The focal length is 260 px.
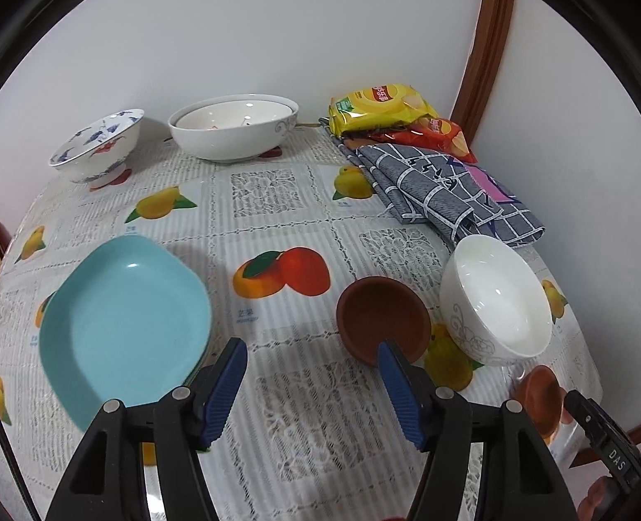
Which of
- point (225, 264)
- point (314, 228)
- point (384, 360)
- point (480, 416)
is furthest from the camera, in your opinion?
point (314, 228)

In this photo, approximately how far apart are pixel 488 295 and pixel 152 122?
57.4 cm

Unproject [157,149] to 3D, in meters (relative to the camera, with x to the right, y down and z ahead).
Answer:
(-0.282, -0.202, 0.351)

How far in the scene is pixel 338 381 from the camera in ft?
0.538

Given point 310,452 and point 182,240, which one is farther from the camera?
point 182,240

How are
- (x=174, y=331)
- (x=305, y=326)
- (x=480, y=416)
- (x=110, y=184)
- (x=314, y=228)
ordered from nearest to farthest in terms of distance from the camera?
(x=480, y=416) < (x=174, y=331) < (x=305, y=326) < (x=314, y=228) < (x=110, y=184)

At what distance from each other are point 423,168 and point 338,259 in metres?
0.198

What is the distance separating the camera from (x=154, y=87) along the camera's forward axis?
11.83 inches

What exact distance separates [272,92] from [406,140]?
259 millimetres

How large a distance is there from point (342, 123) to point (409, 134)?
12.1cm

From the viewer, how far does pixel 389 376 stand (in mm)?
92

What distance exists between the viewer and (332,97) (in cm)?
43.5

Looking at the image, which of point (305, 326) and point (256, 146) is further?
point (256, 146)

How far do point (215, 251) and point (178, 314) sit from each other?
0.256 ft

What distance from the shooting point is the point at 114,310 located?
15.2 centimetres

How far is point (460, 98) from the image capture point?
1.552 ft

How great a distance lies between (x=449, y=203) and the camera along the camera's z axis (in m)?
0.226

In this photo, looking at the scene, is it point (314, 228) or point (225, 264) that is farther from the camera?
point (314, 228)

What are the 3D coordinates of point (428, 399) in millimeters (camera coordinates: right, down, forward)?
(35, 43, 67)

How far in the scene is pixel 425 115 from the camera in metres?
0.350

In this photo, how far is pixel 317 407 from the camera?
0.492 feet

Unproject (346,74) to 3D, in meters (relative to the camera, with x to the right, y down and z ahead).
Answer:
(0.053, -0.367, 0.402)

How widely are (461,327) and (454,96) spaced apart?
61.2cm
